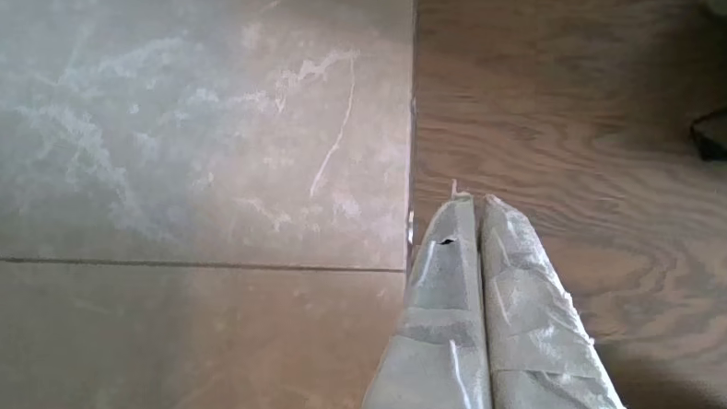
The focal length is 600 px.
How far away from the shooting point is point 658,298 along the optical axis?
584 mm

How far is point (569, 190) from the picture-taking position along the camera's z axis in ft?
2.012

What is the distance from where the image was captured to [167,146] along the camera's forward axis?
66.2cm

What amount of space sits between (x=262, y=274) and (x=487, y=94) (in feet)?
0.998

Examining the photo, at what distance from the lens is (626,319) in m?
0.585

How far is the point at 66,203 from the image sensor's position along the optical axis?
664mm

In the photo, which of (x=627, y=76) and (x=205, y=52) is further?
(x=205, y=52)

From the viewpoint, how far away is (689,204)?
59.6cm

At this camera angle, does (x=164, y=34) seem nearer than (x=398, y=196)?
No

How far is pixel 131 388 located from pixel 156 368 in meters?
0.032

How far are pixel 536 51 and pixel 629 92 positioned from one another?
10.9 cm

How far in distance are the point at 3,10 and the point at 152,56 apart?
179mm

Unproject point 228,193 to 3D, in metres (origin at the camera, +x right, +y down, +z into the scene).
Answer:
(-0.141, -0.010, 0.646)

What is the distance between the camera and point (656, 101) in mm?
617

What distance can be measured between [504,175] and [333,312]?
22.9cm

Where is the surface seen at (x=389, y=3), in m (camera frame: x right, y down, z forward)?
(0.030, -0.219, 0.668)

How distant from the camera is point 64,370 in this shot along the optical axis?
0.635 metres

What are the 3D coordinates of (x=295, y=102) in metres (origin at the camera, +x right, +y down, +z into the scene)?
(-0.071, -0.108, 0.659)

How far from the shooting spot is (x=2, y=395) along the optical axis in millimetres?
643

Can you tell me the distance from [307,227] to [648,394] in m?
0.389

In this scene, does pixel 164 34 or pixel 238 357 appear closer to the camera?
pixel 238 357
